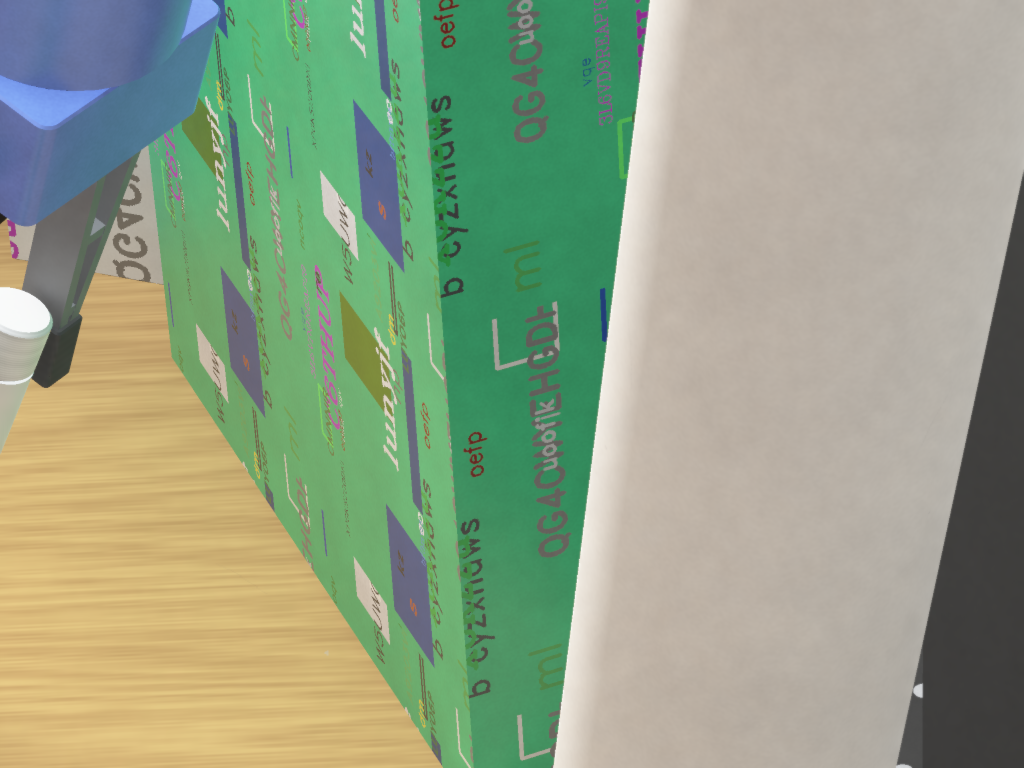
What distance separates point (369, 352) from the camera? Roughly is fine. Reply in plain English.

114 centimeters from the camera.

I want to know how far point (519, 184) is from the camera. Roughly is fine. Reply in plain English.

About 107 centimeters.

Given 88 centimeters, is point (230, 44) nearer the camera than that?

No

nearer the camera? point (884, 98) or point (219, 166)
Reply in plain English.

Should be point (884, 98).

